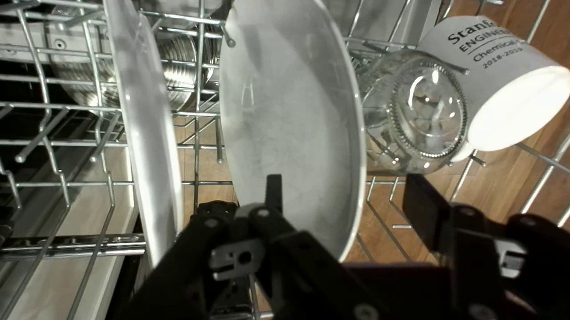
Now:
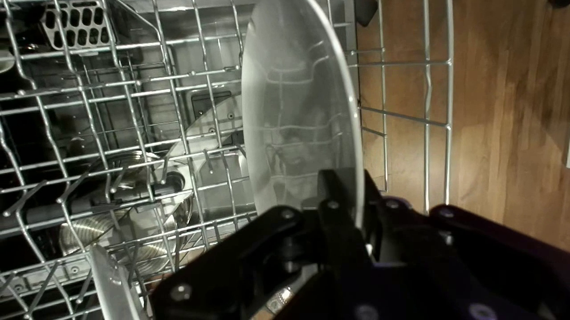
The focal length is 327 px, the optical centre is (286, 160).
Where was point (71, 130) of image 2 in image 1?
out of view
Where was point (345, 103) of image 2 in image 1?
moved
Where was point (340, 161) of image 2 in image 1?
moved
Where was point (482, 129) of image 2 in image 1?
hidden
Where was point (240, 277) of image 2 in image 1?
on the gripper
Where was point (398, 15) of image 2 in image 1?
out of view
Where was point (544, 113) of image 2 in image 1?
out of view
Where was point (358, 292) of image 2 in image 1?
on the gripper
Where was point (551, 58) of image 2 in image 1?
out of view
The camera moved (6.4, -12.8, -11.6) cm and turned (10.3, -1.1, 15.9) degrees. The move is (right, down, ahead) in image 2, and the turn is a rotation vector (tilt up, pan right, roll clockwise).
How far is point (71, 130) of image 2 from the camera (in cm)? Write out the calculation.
In image 1: out of view, so can't triangulate
Depth: about 69.3 cm
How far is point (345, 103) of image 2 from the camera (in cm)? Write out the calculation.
In image 1: it moved, so can't triangulate
Depth: about 14.3 cm
